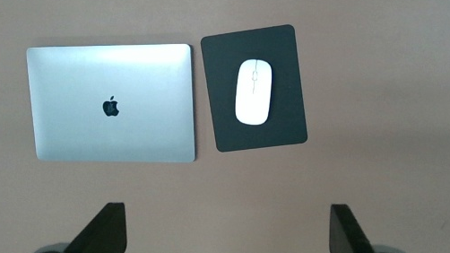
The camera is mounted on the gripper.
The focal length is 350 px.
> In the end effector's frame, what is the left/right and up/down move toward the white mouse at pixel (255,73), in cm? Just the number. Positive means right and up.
[2.1, 5.5]
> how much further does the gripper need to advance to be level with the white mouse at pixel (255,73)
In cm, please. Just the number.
42.9
